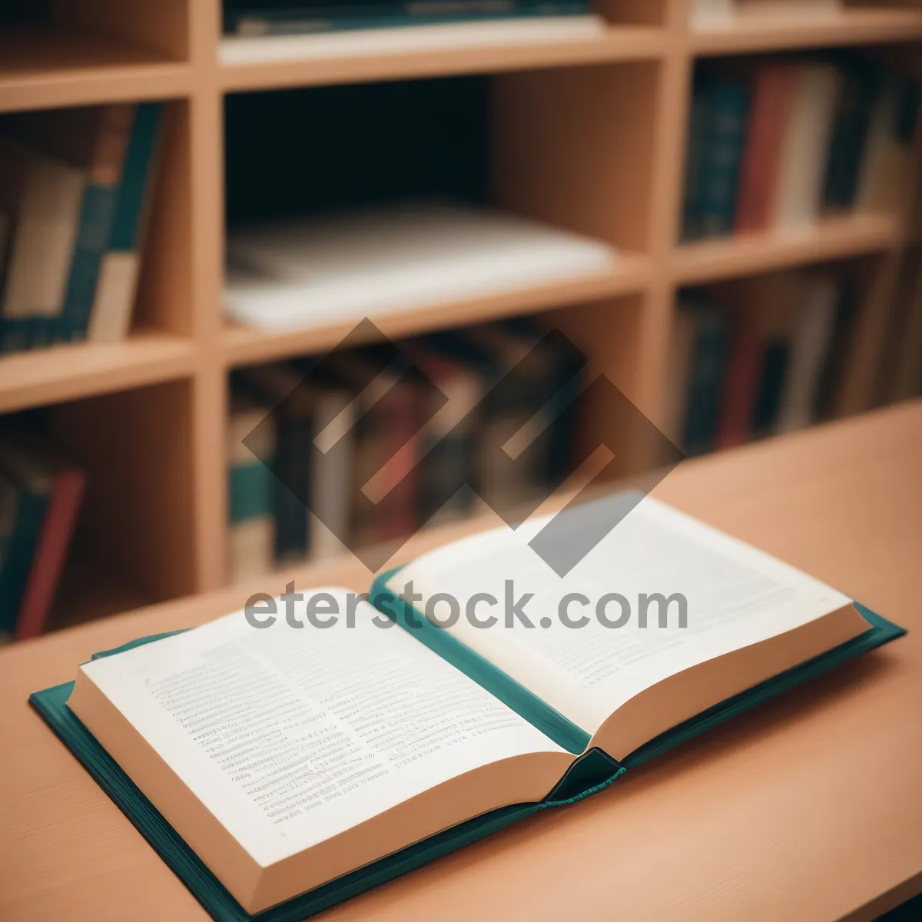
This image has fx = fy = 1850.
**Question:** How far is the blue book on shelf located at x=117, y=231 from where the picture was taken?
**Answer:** Somewhere near 1609 mm.

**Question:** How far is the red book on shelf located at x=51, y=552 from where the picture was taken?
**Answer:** Somewhere near 1710 mm.

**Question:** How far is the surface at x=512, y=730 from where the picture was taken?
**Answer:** Somewhere near 1061 mm.

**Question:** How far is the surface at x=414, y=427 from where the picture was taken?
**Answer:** Somewhere near 1891 mm.

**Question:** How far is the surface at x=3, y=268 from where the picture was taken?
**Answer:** Somewhere near 1593 mm.

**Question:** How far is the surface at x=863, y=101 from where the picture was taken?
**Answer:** Somewhere near 2160 mm.

